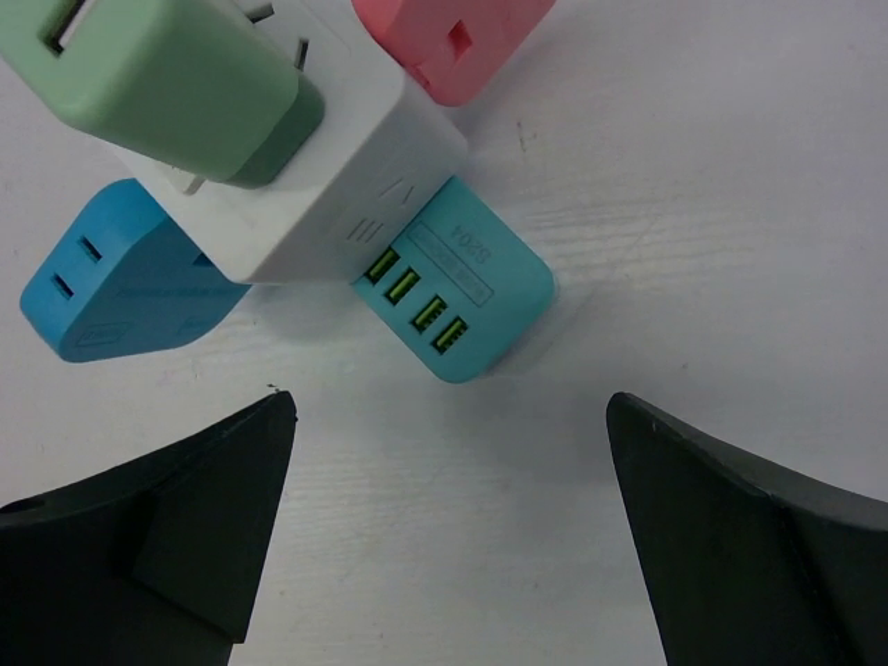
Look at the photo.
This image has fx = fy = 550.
A tool is carried from the green plug at pixel (x=176, y=82) straight over to the teal plastic power strip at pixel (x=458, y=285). Does it head right or left in the picture?
A: left B: right
=> B
To stop the white adapter block at pixel (x=383, y=151) from being pushed sideways into the green plug at pixel (x=176, y=82), which side of the white adapter block at pixel (x=383, y=151) should a stopper go on, left or right, as the camera sees it?
A: left B: right
=> A
If you set aside whichever of the green plug at pixel (x=176, y=82) and the white adapter block at pixel (x=383, y=151) is farther from the camera, is the white adapter block at pixel (x=383, y=151) what remains?
A: yes B: no
=> B
